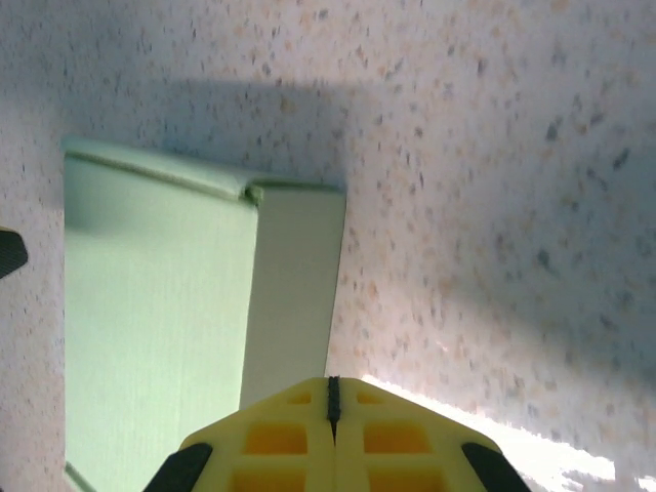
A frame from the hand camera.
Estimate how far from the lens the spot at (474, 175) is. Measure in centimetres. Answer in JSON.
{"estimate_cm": 11.0}
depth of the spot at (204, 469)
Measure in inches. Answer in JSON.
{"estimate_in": 2.2}
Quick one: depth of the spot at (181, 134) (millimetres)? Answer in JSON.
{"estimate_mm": 175}
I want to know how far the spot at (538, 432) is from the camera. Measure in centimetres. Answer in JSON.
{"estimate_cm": 10.7}
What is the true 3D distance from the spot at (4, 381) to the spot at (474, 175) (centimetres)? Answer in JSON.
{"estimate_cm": 40.7}
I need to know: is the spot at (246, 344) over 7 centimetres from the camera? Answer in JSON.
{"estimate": true}
